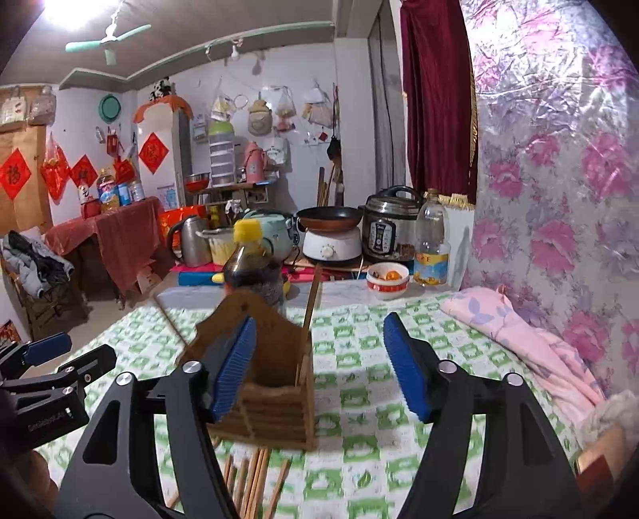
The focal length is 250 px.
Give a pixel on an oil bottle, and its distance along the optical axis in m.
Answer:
(431, 248), 0.641 m

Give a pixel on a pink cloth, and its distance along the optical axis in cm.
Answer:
[519, 339], 32.0 cm

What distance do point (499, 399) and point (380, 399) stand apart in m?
0.30

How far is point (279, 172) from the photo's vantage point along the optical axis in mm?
2316

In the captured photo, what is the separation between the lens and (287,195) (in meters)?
2.41

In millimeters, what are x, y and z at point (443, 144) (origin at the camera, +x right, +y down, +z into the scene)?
(439, -393, 733)

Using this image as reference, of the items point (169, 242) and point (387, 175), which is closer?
point (169, 242)

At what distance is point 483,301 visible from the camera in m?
0.44

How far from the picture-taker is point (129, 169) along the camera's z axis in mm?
2100

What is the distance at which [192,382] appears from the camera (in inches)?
2.88

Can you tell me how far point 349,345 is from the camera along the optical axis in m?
0.45

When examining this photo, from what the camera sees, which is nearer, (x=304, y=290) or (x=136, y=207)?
(x=304, y=290)

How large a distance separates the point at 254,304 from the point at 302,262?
70.0cm

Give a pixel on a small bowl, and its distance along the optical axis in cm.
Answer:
(387, 280), 66.6 cm

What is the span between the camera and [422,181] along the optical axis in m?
0.93

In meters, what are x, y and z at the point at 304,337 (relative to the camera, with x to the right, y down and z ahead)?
(-0.016, 0.087, 0.252)

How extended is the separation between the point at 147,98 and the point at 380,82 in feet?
8.80

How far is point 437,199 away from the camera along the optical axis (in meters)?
0.62

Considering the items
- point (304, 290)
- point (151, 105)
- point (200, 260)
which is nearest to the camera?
point (304, 290)

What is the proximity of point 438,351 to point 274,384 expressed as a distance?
30.7 centimetres
